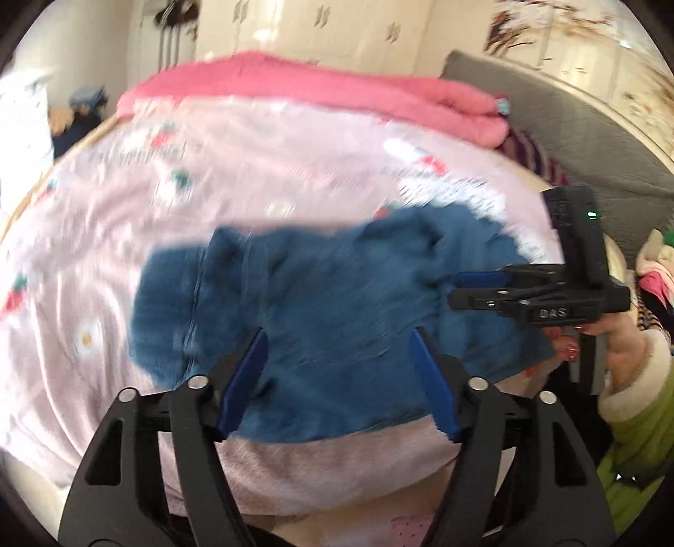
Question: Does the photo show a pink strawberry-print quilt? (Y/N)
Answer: Y

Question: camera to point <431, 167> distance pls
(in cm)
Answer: 50.3

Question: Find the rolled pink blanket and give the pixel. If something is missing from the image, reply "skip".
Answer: <337, 97>

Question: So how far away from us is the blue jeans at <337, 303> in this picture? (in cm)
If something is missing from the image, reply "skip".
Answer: 20.6

